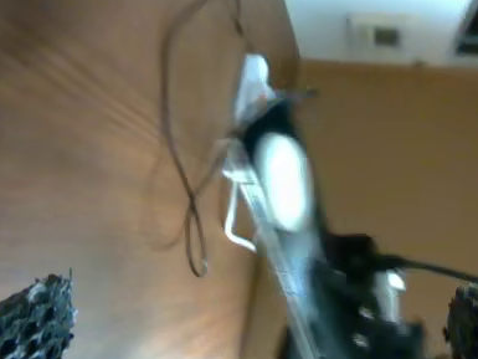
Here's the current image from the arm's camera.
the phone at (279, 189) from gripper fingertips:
0.135 m
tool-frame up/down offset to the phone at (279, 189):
down by 0.042 m
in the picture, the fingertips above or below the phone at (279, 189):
below
